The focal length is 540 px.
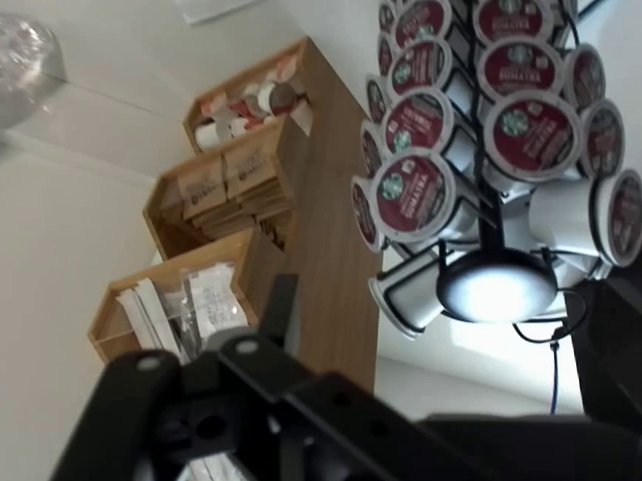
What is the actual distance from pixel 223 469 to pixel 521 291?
27.5cm

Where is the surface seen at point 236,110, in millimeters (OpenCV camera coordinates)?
(-93, -144, 604)

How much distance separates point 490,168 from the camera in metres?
0.283

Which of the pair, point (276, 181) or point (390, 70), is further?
point (276, 181)

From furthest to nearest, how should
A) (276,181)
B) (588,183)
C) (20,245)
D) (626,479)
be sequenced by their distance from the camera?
(20,245), (276,181), (588,183), (626,479)

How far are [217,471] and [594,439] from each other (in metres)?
0.394

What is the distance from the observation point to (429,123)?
1.013ft

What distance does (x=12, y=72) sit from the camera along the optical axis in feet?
1.939

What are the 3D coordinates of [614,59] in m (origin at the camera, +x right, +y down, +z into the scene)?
(0.297, -0.184, 0.540)

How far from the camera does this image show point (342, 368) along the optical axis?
438 millimetres

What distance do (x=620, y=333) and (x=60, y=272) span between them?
52.4 cm

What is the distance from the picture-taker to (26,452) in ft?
1.520

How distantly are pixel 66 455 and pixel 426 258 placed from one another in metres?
0.272

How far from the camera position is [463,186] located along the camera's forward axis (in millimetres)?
280

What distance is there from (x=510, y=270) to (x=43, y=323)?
1.407ft

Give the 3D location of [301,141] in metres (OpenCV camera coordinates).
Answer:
(-0.017, -0.089, 0.491)

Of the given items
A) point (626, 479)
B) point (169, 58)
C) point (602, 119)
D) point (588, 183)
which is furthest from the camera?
point (169, 58)

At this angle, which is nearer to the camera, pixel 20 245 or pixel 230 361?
pixel 230 361

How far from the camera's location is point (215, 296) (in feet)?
1.361

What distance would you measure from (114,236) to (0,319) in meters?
0.132

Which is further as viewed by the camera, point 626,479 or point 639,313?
point 639,313

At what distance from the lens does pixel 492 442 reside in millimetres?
89

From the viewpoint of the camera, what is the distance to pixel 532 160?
0.271m
